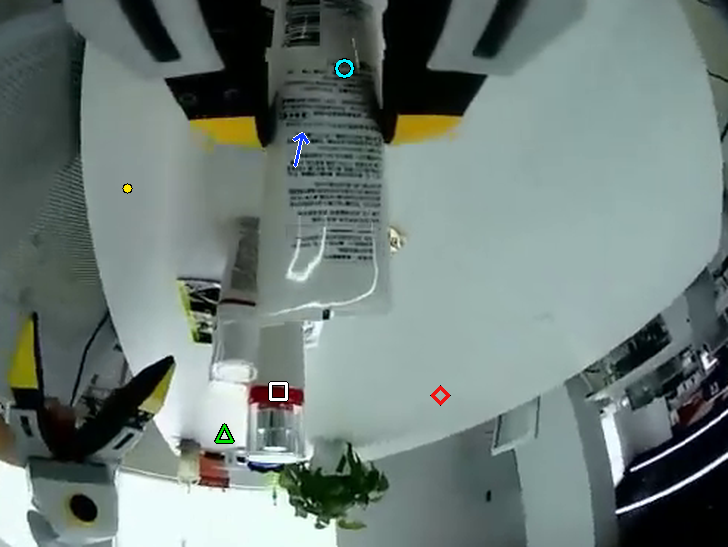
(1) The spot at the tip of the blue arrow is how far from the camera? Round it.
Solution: 10 centimeters
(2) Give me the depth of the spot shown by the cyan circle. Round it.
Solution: 10 centimeters
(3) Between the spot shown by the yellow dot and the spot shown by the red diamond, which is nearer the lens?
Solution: the spot shown by the yellow dot
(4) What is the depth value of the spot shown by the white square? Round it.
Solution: 19 centimeters
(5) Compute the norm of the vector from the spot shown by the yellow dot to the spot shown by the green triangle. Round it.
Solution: 89 centimeters
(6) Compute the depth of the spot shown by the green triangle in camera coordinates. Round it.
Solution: 81 centimeters
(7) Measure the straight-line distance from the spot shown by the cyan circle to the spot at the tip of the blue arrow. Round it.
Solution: 3 centimeters
